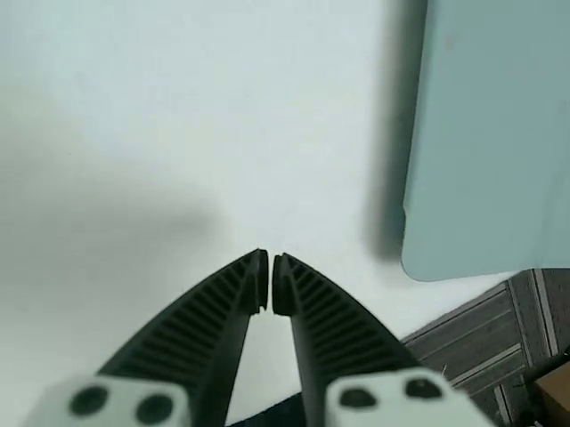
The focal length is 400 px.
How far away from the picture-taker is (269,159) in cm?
15.5

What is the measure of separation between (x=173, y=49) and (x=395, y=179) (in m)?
0.10

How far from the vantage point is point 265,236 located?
0.17m

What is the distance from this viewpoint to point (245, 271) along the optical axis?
0.396 ft

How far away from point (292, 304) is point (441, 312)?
120mm

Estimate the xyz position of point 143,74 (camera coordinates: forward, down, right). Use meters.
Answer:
(0.135, -0.045, -0.045)

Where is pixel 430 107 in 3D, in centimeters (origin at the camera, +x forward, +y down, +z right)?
(15.3, -3.8, 5.7)

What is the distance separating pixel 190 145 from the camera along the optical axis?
14.6 centimetres

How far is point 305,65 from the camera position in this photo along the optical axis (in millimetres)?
146

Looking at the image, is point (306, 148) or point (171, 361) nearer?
point (171, 361)

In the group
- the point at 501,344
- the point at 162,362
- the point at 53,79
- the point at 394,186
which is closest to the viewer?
the point at 162,362

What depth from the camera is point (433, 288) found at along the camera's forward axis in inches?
7.62

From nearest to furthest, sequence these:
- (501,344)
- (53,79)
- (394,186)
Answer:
(53,79) → (394,186) → (501,344)

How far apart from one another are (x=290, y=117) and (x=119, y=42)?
0.06m

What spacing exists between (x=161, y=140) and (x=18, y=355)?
102 mm

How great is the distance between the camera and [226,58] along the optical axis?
14.0 centimetres

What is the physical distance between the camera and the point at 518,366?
1244 mm

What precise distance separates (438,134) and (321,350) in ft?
0.34

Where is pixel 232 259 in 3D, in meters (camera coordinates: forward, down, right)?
(0.164, 0.021, -0.019)

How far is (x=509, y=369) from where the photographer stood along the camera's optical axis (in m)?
1.24

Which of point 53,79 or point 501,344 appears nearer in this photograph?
point 53,79

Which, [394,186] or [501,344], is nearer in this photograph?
[394,186]

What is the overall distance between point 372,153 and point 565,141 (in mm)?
85
